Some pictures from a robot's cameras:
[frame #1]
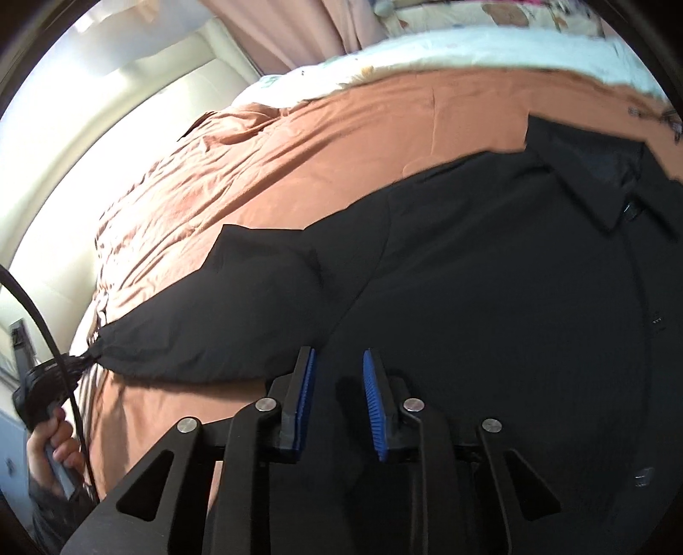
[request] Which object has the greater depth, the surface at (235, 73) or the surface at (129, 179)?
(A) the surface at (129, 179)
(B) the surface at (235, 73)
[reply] (B) the surface at (235, 73)
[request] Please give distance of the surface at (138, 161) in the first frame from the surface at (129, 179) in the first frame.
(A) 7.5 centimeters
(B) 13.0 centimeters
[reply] (A) 7.5 centimeters
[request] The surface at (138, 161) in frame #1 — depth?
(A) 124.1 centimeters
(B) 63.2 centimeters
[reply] (B) 63.2 centimeters
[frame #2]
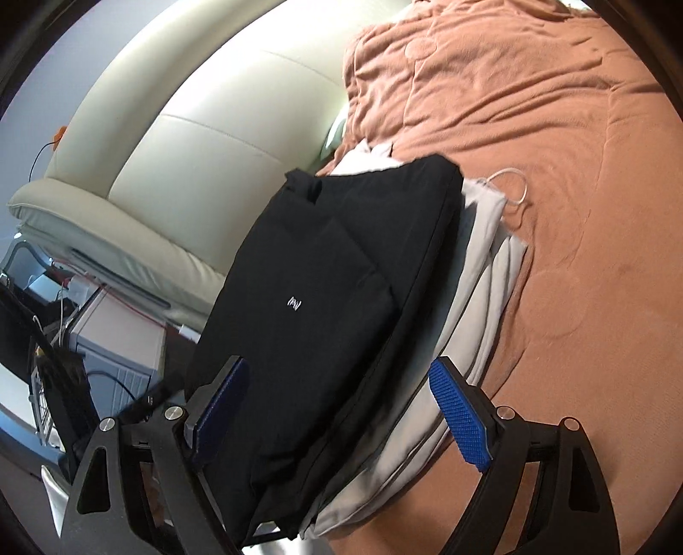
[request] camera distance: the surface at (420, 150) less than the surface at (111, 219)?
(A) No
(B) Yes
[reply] (B) Yes
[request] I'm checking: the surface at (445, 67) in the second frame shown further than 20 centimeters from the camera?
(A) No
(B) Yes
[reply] (B) Yes
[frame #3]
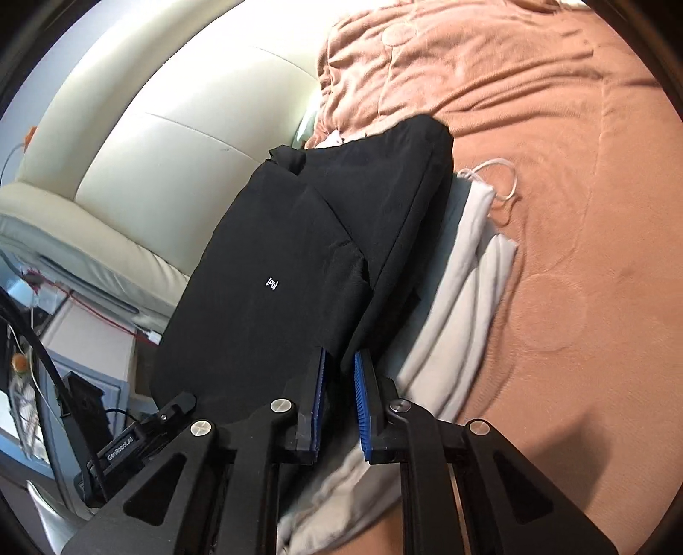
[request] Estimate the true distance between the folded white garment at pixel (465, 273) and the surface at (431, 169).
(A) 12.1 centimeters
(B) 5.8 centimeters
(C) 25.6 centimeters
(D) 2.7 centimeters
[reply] (B) 5.8 centimeters
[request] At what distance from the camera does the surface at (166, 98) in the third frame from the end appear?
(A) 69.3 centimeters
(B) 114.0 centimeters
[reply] (A) 69.3 centimeters
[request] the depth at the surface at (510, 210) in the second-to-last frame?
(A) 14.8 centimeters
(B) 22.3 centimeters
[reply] (B) 22.3 centimeters
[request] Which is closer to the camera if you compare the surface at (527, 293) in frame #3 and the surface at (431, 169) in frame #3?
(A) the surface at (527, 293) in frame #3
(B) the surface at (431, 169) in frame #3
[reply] (B) the surface at (431, 169) in frame #3
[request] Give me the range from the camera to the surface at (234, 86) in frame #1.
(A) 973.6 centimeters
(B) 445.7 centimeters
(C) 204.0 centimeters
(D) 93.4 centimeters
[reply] (D) 93.4 centimeters
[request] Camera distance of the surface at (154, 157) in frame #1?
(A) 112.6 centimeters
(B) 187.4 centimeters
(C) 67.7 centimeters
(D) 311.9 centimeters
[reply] (C) 67.7 centimeters
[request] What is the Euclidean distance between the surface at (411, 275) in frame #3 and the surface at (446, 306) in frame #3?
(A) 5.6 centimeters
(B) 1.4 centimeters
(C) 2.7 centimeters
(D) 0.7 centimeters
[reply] (C) 2.7 centimeters
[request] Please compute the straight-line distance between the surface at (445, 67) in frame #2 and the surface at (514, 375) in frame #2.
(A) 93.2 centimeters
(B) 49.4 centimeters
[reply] (B) 49.4 centimeters
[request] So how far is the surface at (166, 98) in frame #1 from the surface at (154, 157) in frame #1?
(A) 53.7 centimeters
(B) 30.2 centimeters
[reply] (B) 30.2 centimeters
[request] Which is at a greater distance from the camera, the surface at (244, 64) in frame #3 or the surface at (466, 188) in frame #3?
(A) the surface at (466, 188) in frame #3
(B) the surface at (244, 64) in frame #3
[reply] (B) the surface at (244, 64) in frame #3
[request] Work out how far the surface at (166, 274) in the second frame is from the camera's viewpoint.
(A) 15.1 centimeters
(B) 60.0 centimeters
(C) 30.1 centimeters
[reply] (B) 60.0 centimeters
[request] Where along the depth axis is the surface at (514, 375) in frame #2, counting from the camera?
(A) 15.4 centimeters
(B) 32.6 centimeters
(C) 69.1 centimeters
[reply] (A) 15.4 centimeters
